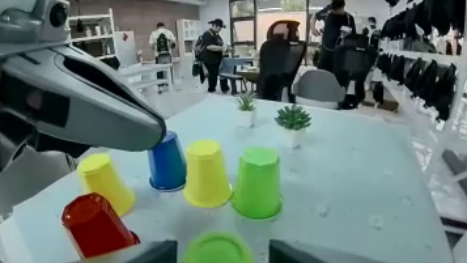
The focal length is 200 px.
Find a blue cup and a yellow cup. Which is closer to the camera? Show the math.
Blue cup: pixel (168, 172), depth ≈ 29.2 cm
Yellow cup: pixel (206, 189), depth ≈ 25.7 cm
Depths: 25.7 < 29.2
Closer to the camera: yellow cup
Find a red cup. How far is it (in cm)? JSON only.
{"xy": [93, 223], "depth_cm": 15.2}
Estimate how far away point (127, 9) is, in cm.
384.1
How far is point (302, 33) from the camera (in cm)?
468.8
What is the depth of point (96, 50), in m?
3.47
